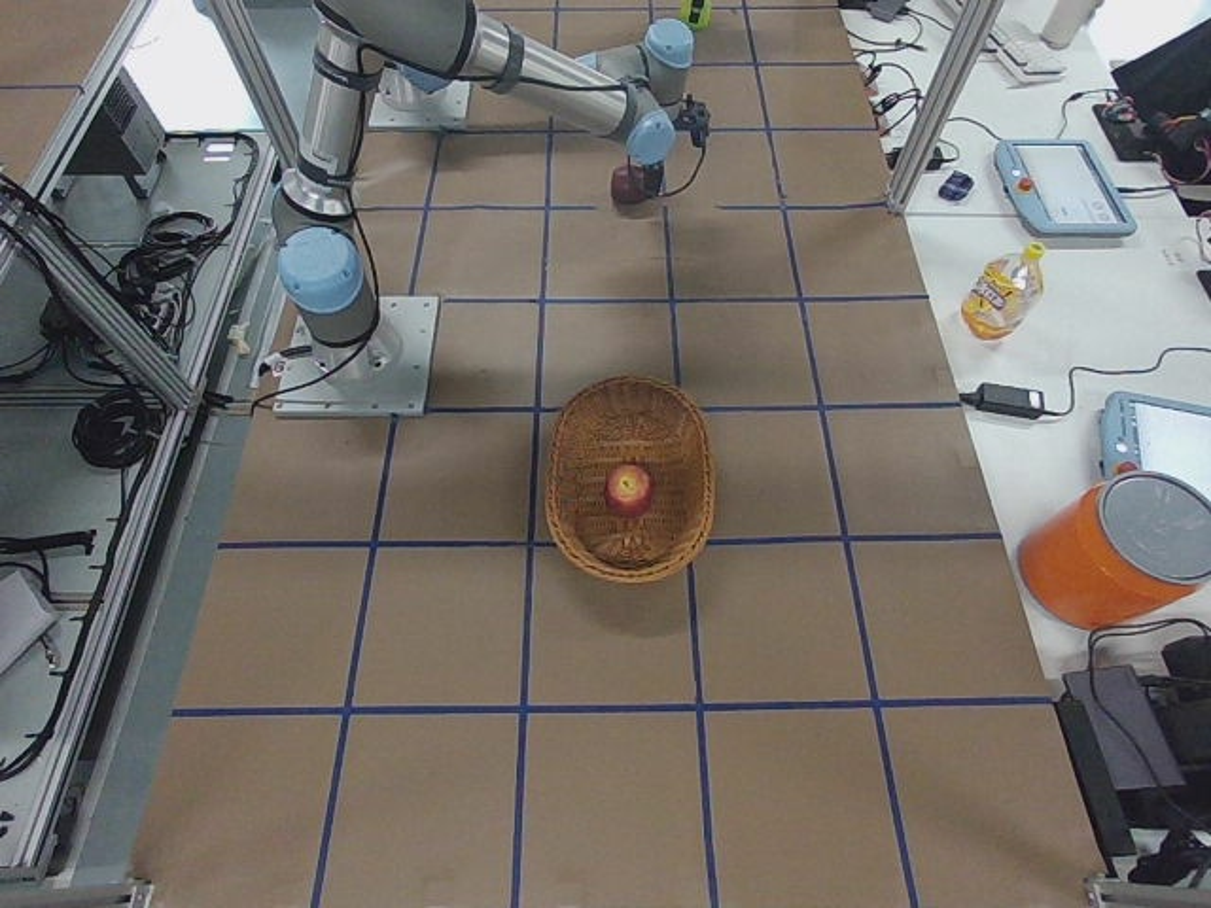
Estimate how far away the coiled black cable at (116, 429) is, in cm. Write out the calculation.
Real span ~ 24.8 cm
Edges: (72, 429), (161, 429)
Span in the image = 161 - 72 = 89 px
Focal length ~ 700 px
Depth = focal length * real span / span in the image = 700 * 24.8 / 89 = 195.1 cm
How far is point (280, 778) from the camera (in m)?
0.907
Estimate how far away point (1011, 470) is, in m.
1.206
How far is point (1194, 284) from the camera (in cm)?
140.6
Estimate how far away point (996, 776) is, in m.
0.898
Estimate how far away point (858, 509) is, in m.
1.086
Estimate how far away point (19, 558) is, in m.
1.745
